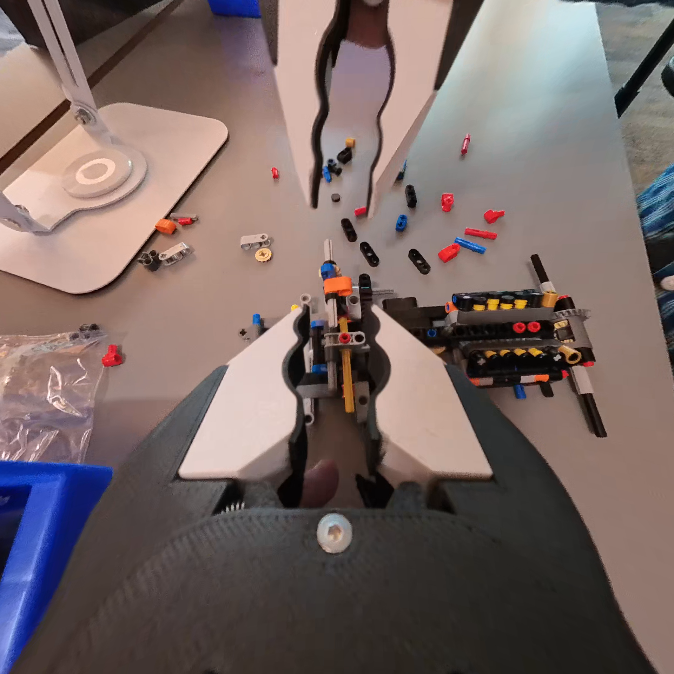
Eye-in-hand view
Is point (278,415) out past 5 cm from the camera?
yes
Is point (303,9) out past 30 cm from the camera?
no
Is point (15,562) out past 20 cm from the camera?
no
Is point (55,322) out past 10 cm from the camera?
yes
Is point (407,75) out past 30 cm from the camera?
no
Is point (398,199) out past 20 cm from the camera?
yes
